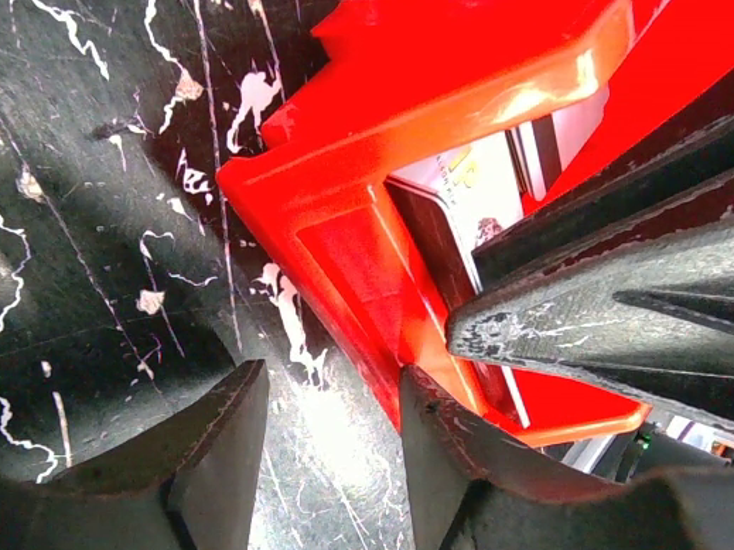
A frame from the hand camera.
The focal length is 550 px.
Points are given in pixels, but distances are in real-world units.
1. How much distance lies between pixel column 301, row 447 and pixel column 177, row 526, point to point? Round it.
0.11 meters
2. Estimate the real-world distance between pixel column 23, row 289 and pixel column 481, row 291. Round it.
0.10 meters
3. Tell me the distance from the viewpoint to pixel column 321, row 420. Round it.
0.18 meters
4. Is pixel column 301, row 447 or is pixel column 23, row 289 the farther one from the camera?
Pixel column 301, row 447
